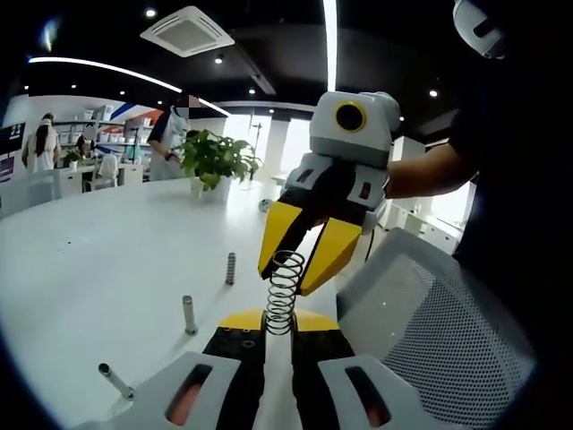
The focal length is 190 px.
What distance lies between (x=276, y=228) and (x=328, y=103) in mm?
117

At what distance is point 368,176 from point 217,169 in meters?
0.728

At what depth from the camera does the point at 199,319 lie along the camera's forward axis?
0.212m

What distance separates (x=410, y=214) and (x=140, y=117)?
6.963m

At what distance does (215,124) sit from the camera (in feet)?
16.909

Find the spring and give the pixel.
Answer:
(285,290)

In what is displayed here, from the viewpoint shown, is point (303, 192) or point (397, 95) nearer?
point (303, 192)

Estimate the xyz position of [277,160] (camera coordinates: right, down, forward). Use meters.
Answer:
(-0.178, -1.717, 5.115)

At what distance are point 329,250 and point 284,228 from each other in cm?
2.8

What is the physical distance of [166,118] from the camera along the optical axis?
3.770 feet

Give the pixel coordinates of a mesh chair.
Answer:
(431, 313)

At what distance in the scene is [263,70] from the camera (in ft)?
10.377

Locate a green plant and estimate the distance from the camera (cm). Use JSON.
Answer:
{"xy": [215, 156], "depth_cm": 73.4}

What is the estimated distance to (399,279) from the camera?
0.786 feet

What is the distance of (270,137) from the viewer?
5048mm

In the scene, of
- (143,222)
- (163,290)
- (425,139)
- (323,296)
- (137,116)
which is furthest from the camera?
(425,139)

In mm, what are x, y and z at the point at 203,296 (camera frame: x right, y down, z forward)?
(-122, 114, 257)

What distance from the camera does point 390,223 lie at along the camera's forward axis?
4.082 metres

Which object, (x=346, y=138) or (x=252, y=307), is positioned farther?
(x=252, y=307)

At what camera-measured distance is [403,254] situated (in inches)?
10.05
